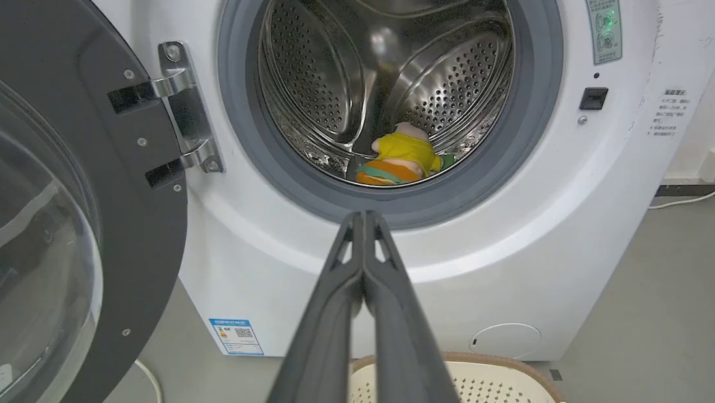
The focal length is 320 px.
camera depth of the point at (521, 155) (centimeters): 34.1
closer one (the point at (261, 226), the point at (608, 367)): point at (261, 226)
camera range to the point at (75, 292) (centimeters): 25.8
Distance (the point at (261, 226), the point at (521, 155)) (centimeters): 33.4
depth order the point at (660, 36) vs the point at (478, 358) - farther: point at (478, 358)
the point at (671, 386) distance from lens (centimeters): 50.1
